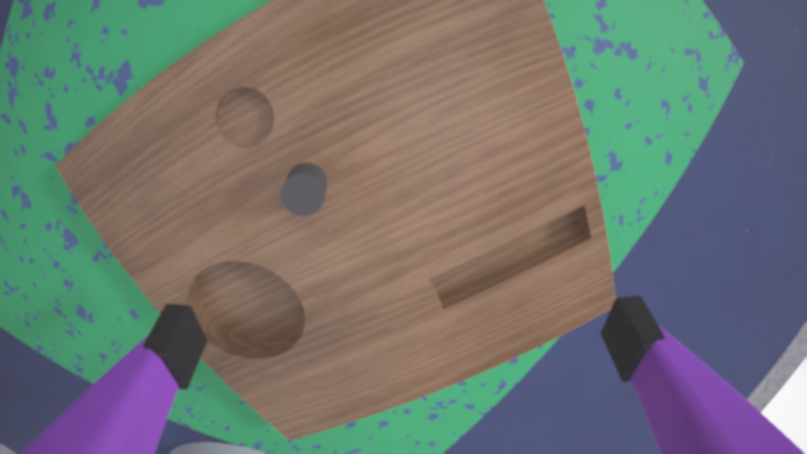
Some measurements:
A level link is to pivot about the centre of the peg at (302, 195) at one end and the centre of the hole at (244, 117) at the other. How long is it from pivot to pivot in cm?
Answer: 2.6 centimetres
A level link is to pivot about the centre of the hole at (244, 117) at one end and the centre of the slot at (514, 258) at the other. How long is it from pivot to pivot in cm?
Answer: 9.8 centimetres
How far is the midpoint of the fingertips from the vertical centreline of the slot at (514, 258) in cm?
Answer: 4.3 centimetres
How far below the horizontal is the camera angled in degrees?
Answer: 63°
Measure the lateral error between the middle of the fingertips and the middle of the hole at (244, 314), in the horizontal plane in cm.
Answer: 5.6 centimetres
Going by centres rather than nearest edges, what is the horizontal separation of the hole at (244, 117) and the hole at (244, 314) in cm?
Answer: 6.9 centimetres
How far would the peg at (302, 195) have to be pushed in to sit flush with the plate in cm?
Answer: 1.1 centimetres
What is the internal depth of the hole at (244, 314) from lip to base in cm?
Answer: 1.1 centimetres
